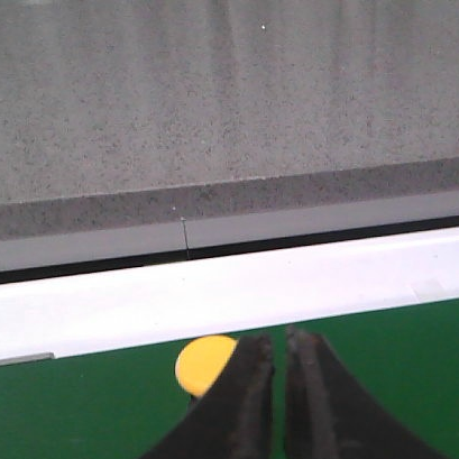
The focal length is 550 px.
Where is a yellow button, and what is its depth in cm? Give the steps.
Position in the image: (202, 359)
Edges: (183, 388), (218, 335)
Apparent size = √((218 - 183)² + (388 - 335)²) = 64 px
True size ≈ 4.1 cm
Depth = focal length × true size / apparent size = 550 × 4.1 / 64 = 35.2 cm
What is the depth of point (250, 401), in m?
0.087
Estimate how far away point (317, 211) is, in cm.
56.8
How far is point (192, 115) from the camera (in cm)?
62.1
